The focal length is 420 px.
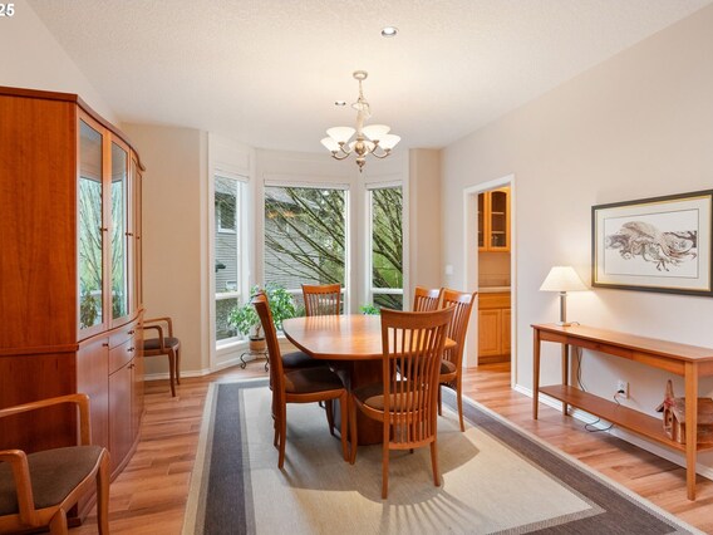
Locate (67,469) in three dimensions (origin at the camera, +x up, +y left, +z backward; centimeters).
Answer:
(-79, 113, -165)

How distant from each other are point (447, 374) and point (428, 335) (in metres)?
0.89

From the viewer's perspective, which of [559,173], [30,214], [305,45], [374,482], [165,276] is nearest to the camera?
[30,214]

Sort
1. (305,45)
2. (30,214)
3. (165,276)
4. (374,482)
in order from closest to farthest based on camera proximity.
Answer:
(30,214) < (374,482) < (305,45) < (165,276)

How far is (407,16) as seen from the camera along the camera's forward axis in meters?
2.51

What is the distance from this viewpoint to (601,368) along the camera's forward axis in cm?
317

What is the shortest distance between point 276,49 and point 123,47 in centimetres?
104

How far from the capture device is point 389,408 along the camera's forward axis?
228 cm

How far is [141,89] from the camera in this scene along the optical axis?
11.8ft

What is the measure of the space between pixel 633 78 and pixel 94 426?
399 centimetres

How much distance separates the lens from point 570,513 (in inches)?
82.9

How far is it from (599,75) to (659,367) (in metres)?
2.14

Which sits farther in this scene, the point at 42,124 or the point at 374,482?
the point at 374,482

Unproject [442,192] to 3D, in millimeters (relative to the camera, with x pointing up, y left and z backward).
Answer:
(968, -1117, -5439)

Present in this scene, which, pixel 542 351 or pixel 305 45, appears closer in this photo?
pixel 305 45

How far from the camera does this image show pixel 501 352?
5.20 meters

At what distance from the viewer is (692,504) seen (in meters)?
2.18

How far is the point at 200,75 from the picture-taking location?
3311 millimetres

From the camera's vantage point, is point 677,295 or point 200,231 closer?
point 677,295

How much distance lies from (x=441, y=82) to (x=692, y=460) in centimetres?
302

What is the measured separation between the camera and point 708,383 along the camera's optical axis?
2.44 m

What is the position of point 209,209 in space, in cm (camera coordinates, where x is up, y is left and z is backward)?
(66, 167, -476)

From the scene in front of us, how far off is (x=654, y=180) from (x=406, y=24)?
1.91 m
